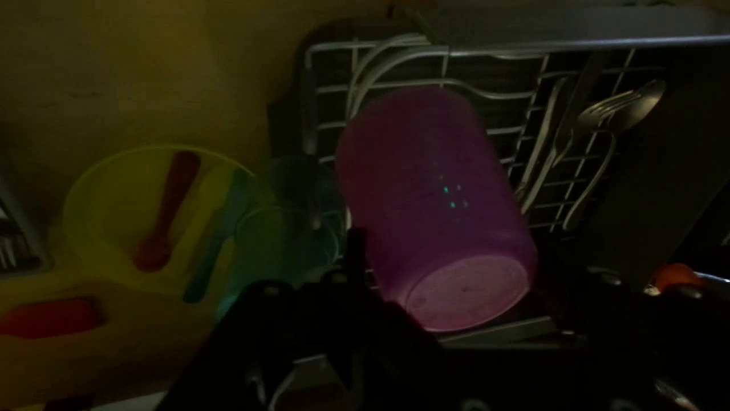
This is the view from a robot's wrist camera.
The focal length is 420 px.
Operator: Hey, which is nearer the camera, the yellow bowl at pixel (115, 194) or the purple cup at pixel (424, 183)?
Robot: Going with the purple cup.
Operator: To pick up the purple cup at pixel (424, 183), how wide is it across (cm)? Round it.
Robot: Approximately 6 cm.
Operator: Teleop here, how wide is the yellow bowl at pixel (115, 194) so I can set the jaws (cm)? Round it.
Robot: 12 cm
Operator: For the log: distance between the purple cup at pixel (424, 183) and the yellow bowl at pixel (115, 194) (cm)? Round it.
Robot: Just about 33 cm.
